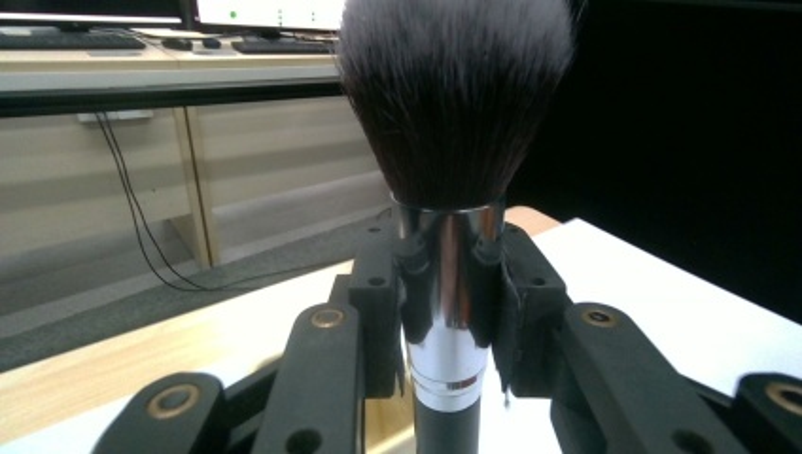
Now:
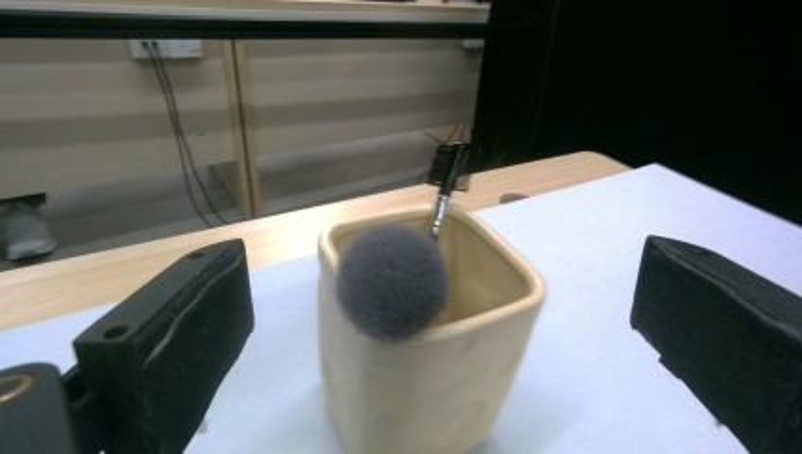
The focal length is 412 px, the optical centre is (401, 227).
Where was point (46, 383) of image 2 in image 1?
on the gripper
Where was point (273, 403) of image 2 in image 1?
out of view
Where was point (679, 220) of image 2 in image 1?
[598, 277]
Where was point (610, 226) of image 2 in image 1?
hidden
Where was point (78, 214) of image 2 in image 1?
[19, 277]
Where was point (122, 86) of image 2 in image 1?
[67, 148]
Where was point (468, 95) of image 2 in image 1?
hidden
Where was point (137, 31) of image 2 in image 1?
[82, 105]
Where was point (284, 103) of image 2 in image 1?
[238, 154]
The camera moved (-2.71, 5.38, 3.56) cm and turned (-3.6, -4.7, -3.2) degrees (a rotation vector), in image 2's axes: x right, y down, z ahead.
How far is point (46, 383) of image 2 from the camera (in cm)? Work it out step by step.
In image 1: it moves with the camera, so can't triangulate
Estimated depth ≈ 5.4 cm
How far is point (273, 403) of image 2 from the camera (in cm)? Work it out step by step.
In image 1: out of view, so can't triangulate
Estimated depth ≈ 22.8 cm
